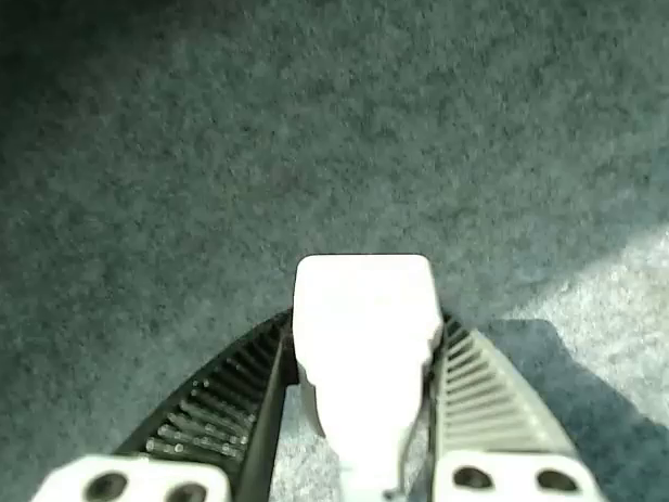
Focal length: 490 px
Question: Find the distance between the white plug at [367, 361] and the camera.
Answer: 109mm.

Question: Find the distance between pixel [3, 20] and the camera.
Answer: 223mm.

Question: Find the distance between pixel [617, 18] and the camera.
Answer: 185mm.

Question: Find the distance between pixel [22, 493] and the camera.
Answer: 227mm.

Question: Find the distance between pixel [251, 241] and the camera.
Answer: 210mm.

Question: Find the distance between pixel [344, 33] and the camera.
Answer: 200mm.

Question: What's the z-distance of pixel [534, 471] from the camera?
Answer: 73mm.

